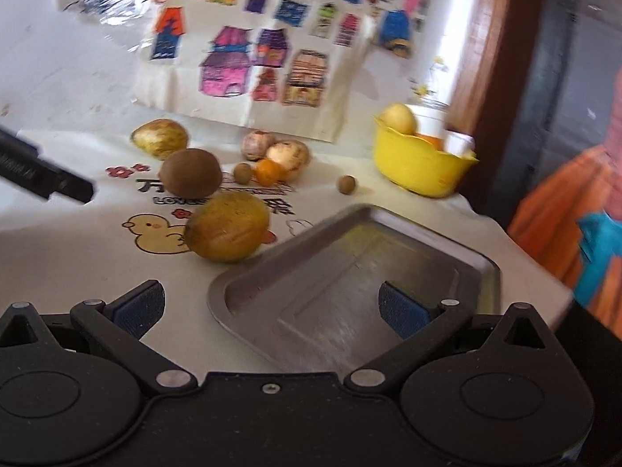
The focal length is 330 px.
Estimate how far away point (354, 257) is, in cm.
35.4
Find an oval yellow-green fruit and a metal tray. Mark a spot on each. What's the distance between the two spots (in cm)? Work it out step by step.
Oval yellow-green fruit: at (229, 226), depth: about 26.8 cm
Metal tray: at (305, 303), depth: about 27.4 cm
Offset across the image: about 9.2 cm
Depth offset = 27.4 - 26.8 = 0.6 cm
Total distance = sqrt(offset across the image^2 + depth offset^2) = sqrt(9.2^2 + 0.6^2) = 9.2 cm
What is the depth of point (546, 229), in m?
0.581
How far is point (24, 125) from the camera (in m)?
0.382
